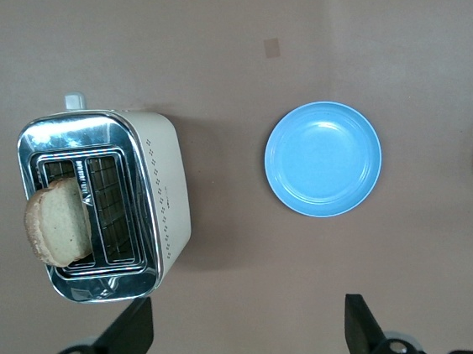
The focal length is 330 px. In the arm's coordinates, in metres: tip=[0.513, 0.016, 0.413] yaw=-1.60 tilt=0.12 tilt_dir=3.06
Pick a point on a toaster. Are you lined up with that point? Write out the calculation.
Toaster: at (122, 154)
Spot straight below the gripper: (266, 169)
Offset right in the image ≈ -0.169 m
Offset up in the image ≈ 0.048 m
Image right, in the arm's axes = (cos(yaw), sin(yaw)) = (cos(-1.60), sin(-1.60)) = (-0.029, -1.000)
Image up, in the arm's axes = (-sin(yaw), cos(yaw)) = (1.000, -0.029)
Move = offset right × image right + offset up × image up = -0.169 × (-0.029, -1.000) + 0.048 × (1.000, -0.029) = (0.053, 0.168) m
New position = tip + move = (0.513, 0.016) + (0.053, 0.168) = (0.566, 0.184) m
Distance to move = √(0.053² + 0.168²) = 0.176 m
Lined up (within 0.02 m)? 0.176 ≥ 0.02, so no
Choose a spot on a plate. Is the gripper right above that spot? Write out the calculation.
Plate: at (323, 147)
Spot straight below the gripper: (266, 169)
Offset right in the image ≈ 0.098 m
Offset up in the image ≈ 0.034 m
Image right, in the arm's axes = (cos(yaw), sin(yaw)) = (cos(-1.60), sin(-1.60)) = (-0.029, -1.000)
Image up, in the arm's axes = (-sin(yaw), cos(yaw)) = (1.000, -0.029)
Move = offset right × image right + offset up × image up = 0.098 × (-0.029, -1.000) + 0.034 × (1.000, -0.029) = (0.031, -0.099) m
New position = tip + move = (0.513, 0.016) + (0.031, -0.099) = (0.544, -0.083) m
Distance to move = √(0.031² + (-0.099)²) = 0.104 m
Lined up (within 0.02 m)? 0.104 ≥ 0.02, so no
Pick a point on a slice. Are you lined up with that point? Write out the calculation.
Slice: at (56, 220)
Spot straight below the gripper: (266, 169)
Offset right in the image ≈ -0.245 m
Offset up in the image ≈ -0.026 m
Image right, in the arm's axes = (cos(yaw), sin(yaw)) = (cos(-1.60), sin(-1.60)) = (-0.029, -1.000)
Image up, in the arm's axes = (-sin(yaw), cos(yaw)) = (1.000, -0.029)
Move = offset right × image right + offset up × image up = -0.245 × (-0.029, -1.000) + (-0.026) × (1.000, -0.029) = (-0.019, 0.246) m
New position = tip + move = (0.513, 0.016) + (-0.019, 0.246) = (0.494, 0.262) m
Distance to move = √((-0.019)² + 0.246²) = 0.247 m
Lined up (within 0.02 m)? 0.247 ≥ 0.02, so no
